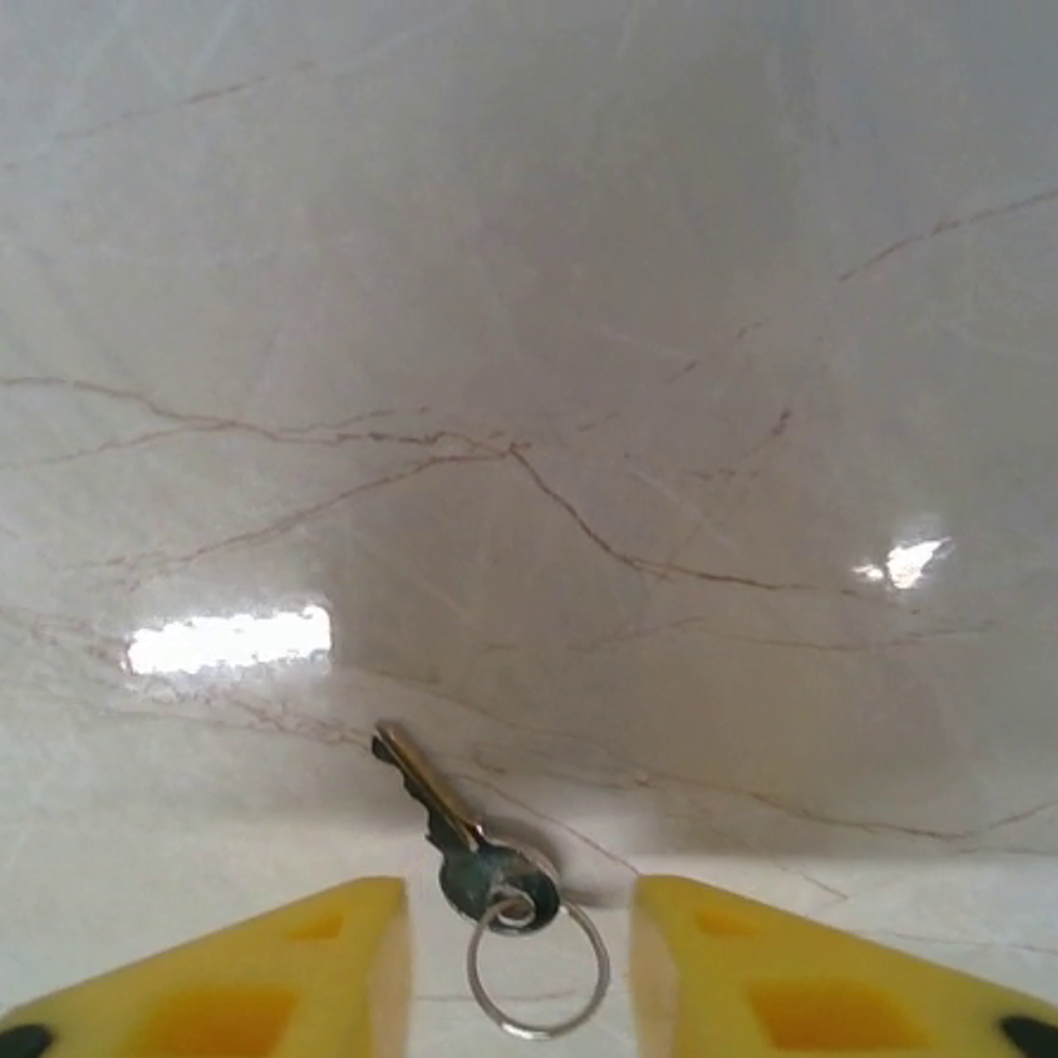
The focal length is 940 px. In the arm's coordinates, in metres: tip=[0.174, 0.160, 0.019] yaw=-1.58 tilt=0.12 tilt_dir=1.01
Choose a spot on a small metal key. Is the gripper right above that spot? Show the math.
Small metal key: pixel (485, 871)
Where the gripper would land: (527, 850)
Offset right in the image ≈ -0.005 m
Offset up in the image ≈ -0.003 m
Image right, in the arm's axes = (cos(yaw), sin(yaw)) = (cos(-1.58), sin(-1.58)) = (-0.009, -1.000)
Image up, in the arm's axes = (-sin(yaw), cos(yaw)) = (1.000, -0.009)
Move = offset right · image right + offset up · image up = -0.005 · (-0.009, -1.000) + (-0.003) · (1.000, -0.009) = (-0.003, 0.005) m
Target = tip + move = (0.174, 0.160) + (-0.003, 0.005) = (0.171, 0.165) m
Length of the move = √((-0.003)² + 0.005²) = 0.006 m
Lined up (within 0.02 m)? 0.006 < 0.02, so yes
